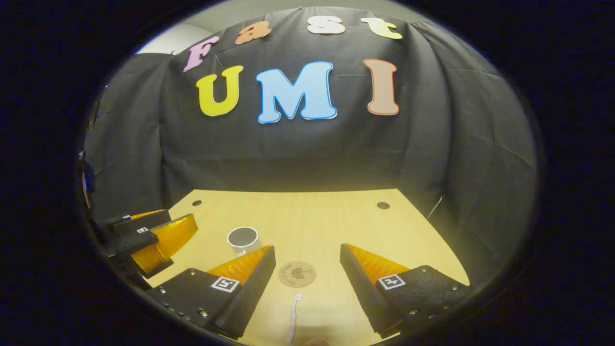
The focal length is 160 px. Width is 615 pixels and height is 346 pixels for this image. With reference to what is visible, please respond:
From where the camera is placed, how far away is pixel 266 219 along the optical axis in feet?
1.557

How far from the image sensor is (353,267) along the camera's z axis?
0.101 metres

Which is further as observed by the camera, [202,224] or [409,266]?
[202,224]

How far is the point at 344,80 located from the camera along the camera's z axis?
50.2 cm

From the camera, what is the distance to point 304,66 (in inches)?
19.70

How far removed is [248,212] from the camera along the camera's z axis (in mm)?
515

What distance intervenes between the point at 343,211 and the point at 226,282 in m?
0.488

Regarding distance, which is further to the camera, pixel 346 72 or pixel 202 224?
pixel 346 72

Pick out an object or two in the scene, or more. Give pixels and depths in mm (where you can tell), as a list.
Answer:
- round brown coaster [297, 274]: 267 mm
- white toothbrush [292, 327]
- cup [243, 239]: 315 mm

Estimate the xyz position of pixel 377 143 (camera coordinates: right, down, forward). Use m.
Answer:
(0.299, -0.161, 0.590)

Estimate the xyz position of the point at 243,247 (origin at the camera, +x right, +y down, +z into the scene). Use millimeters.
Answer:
(-123, 154, 252)

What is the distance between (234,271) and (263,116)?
0.680 meters

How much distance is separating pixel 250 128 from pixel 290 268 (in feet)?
2.136

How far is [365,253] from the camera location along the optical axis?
11.7 centimetres

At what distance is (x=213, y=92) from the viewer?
59.2cm

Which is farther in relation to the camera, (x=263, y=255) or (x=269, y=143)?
(x=269, y=143)

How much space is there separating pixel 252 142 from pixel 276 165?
0.169 m

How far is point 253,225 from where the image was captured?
1.463 feet
